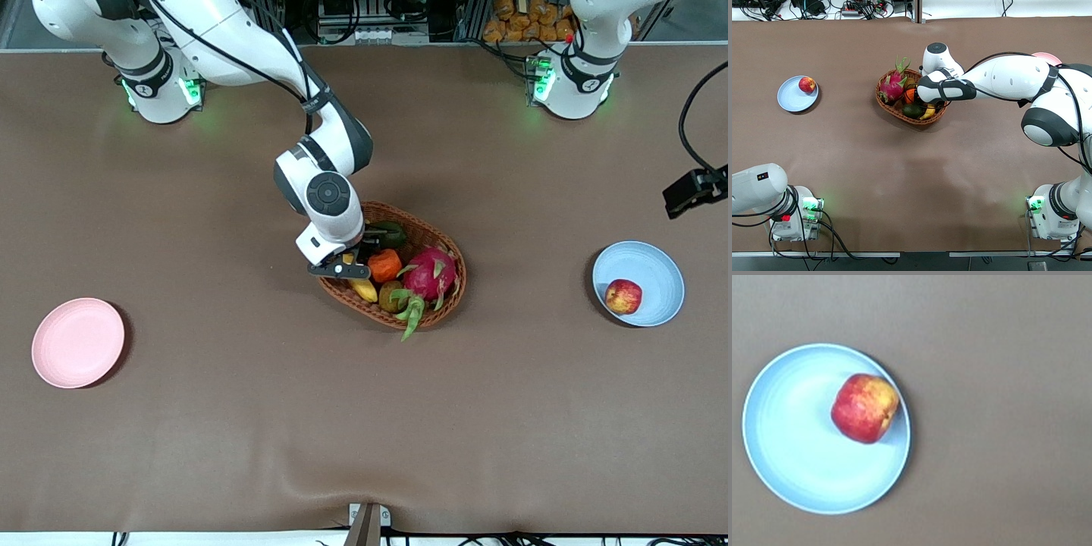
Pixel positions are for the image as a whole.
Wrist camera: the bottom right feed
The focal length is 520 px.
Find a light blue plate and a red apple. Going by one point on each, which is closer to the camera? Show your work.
Light blue plate: at (795, 469), depth ≈ 62.8 cm
Red apple: at (866, 408), depth ≈ 53.4 cm
Comparison: 53.4 < 62.8
Closer: red apple
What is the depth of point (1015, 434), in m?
0.599
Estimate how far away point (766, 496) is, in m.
0.648
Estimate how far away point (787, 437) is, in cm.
62.1
